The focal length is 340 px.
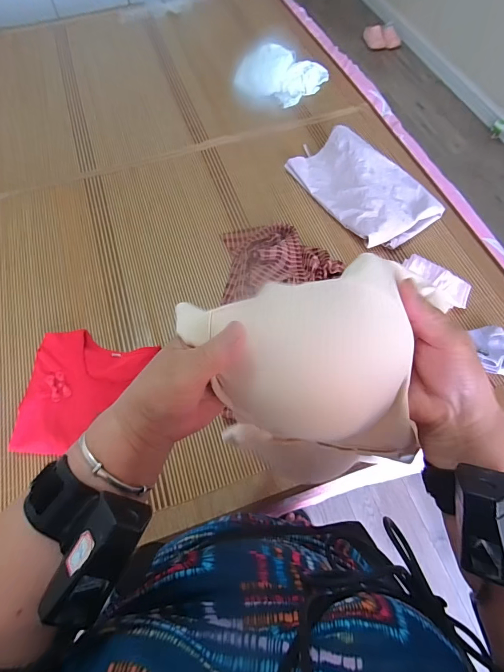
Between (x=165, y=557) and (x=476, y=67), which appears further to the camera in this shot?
(x=476, y=67)

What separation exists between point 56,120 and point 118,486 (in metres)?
1.204

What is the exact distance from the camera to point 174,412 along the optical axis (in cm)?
22.0

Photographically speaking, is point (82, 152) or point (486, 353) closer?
point (486, 353)

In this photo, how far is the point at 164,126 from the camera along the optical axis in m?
0.984

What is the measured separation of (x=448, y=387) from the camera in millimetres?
235

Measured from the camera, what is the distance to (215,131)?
38.28 inches

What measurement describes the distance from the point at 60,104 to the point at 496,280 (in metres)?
1.311

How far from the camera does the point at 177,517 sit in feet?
1.849

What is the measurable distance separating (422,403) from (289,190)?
725mm

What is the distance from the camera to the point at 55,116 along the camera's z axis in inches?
40.64

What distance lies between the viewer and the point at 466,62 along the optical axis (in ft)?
5.943

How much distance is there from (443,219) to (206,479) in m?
0.782

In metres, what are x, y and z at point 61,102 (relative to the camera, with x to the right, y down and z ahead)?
(-0.592, -0.726, 1.059)

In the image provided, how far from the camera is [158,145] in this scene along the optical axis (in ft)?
3.110

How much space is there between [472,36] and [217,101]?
5.308 feet

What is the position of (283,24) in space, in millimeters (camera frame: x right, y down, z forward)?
(113, -1110, 1213)

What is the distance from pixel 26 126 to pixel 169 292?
764 millimetres

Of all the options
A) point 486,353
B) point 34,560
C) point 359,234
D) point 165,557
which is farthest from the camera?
point 359,234

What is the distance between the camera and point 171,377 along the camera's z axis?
212mm

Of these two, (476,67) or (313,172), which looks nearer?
(313,172)

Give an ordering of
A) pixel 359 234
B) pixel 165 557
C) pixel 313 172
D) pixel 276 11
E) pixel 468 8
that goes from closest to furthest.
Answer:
pixel 165 557
pixel 359 234
pixel 313 172
pixel 276 11
pixel 468 8

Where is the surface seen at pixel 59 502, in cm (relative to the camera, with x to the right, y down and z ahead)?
(-12.1, 10.4, 21.4)
